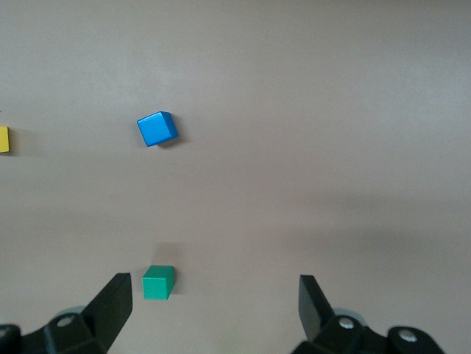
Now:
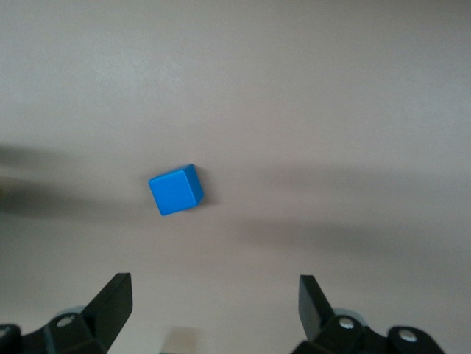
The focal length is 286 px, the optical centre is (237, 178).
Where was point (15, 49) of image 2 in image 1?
[39, 34]
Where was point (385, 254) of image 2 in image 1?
[314, 174]
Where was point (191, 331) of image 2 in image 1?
[174, 244]
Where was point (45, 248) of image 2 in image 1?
[62, 184]
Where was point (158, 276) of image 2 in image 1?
[147, 201]
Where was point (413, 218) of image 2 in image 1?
[331, 145]
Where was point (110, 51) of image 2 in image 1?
[106, 33]
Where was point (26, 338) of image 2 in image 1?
on the gripper
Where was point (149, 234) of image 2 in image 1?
[139, 168]
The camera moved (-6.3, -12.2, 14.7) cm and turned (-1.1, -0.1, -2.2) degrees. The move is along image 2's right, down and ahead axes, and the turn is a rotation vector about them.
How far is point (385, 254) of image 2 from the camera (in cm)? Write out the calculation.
Same point in image 1: (314, 174)
Lens distortion: small
Corrected for the turn = (314, 174) rotated by (1.1, 0.1, 2.2) degrees = (315, 171)
Disparity in y = 171 - 254 = -83 px
Pixels from centre = 171 - 178 = -7 px
Depth = (focal length * move down - pixels from centre * move ahead) / disparity = (286 * (-12.2) - (-7) * 14.7) / (-83) = (-3489.2 - (-102.9)) / (-83) = -3386.3 / (-83) = 40.8 cm
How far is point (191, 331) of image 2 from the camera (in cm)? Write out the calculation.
Same point in image 1: (174, 244)
Lens distortion: small
Corrected for the turn = (174, 244) rotated by (1.1, 0.1, 2.2) degrees = (172, 236)
Disparity in y = 236 - 331 = -95 px
Pixels from centre = 236 - 178 = 58 px
Depth = (focal length * move down - pixels from centre * move ahead) / disparity = (286 * (-12.2) - 58 * 14.7) / (-95) = (-3489.2 - 852.6) / (-95) = -4341.8 / (-95) = 45.7 cm
